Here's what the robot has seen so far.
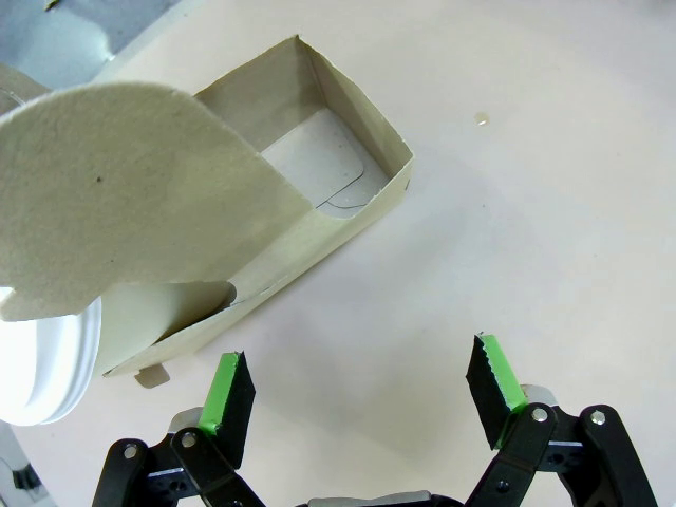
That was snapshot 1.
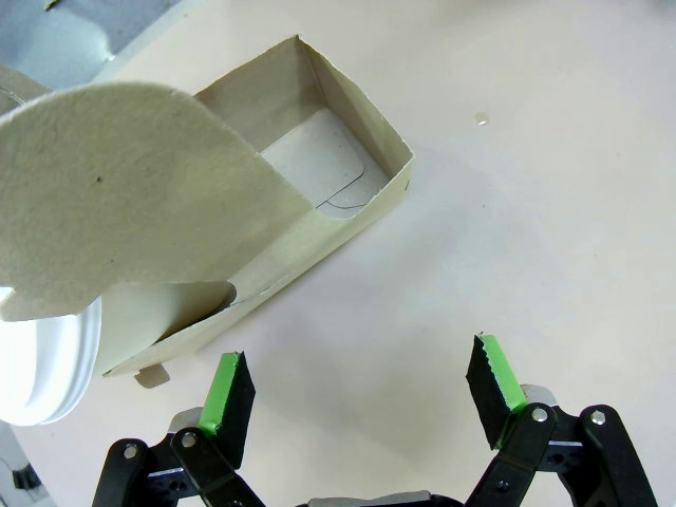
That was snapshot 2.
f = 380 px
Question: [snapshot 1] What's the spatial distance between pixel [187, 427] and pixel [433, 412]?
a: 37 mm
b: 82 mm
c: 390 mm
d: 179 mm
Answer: d

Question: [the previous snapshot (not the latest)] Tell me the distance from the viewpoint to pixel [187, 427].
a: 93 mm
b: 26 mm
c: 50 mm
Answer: a

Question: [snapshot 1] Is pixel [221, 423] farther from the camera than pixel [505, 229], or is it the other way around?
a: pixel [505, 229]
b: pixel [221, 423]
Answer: a

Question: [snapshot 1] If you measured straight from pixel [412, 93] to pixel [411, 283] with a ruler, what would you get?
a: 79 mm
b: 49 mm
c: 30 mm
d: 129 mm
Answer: d

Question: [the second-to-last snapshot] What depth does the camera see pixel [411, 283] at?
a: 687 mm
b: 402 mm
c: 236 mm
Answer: c

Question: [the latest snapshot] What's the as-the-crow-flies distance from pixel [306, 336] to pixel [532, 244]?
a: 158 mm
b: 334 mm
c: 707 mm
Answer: a

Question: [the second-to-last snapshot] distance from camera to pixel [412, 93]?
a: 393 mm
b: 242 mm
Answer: b

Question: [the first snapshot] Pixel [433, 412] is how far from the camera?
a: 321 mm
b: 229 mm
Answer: b

